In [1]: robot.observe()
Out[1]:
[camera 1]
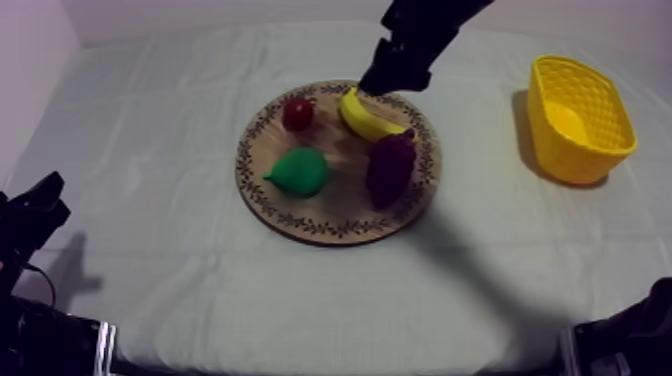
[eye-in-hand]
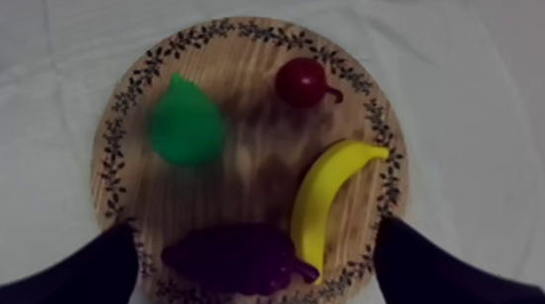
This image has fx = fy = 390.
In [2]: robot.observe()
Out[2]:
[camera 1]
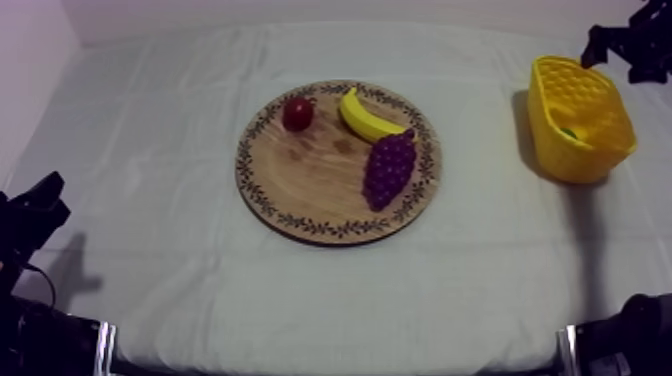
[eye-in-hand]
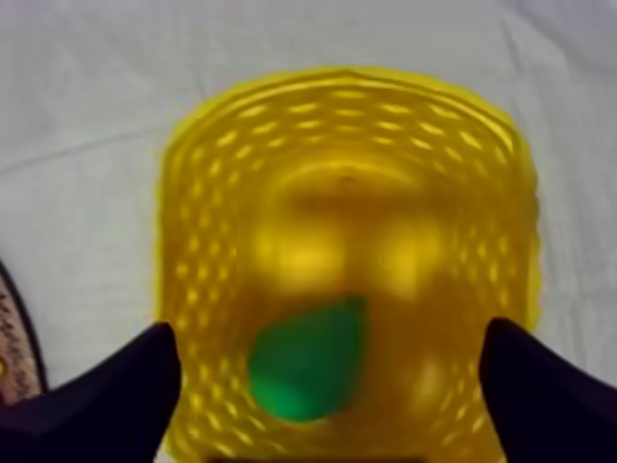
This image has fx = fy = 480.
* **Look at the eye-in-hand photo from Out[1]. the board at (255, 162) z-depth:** 13.9 in.
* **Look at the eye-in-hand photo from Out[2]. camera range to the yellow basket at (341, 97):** 9.1 in.
